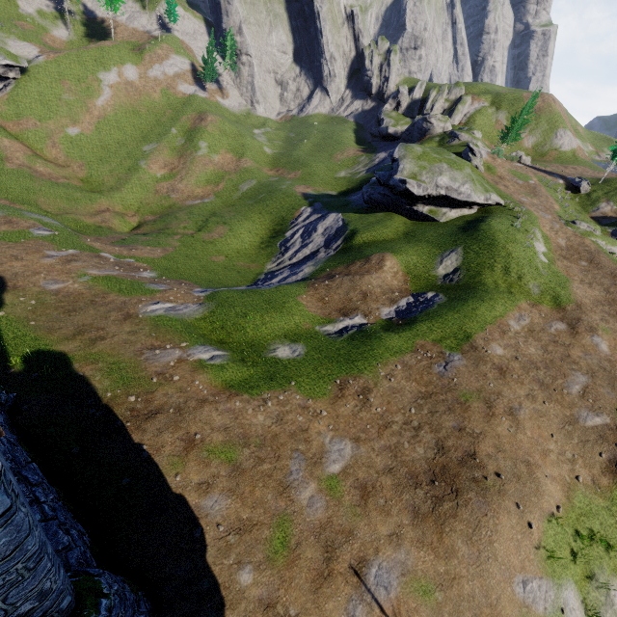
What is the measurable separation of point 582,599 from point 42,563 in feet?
67.3

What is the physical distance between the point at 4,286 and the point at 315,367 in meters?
22.5

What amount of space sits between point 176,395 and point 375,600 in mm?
12265

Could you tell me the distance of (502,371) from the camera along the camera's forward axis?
1984 cm

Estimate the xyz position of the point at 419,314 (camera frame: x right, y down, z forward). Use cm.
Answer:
(880, 50, 2439)

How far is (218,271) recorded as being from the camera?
35844 mm

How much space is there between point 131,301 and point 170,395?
1083 cm

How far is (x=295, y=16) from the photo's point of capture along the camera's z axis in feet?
239

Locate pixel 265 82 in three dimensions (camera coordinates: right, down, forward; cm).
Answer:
(-1006, -5299, 7231)

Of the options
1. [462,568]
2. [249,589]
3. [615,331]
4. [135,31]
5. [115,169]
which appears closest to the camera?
[249,589]

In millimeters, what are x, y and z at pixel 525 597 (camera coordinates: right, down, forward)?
(8891, 11809, 12617)

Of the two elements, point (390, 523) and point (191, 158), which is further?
point (191, 158)

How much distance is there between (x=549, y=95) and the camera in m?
63.9

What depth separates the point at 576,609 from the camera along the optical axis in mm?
13258

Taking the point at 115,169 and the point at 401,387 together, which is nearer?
the point at 401,387

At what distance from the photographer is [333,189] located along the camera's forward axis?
54.3 meters

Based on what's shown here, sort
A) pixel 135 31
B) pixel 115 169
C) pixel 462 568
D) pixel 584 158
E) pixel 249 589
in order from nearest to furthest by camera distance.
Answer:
pixel 249 589 < pixel 462 568 < pixel 115 169 < pixel 584 158 < pixel 135 31

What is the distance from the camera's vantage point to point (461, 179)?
3434 centimetres

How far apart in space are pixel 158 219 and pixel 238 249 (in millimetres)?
14609

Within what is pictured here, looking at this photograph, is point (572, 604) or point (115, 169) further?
point (115, 169)

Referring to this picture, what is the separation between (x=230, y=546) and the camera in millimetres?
11500

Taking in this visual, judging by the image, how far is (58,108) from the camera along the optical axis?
51.1 metres

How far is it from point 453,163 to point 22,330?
41.7 metres
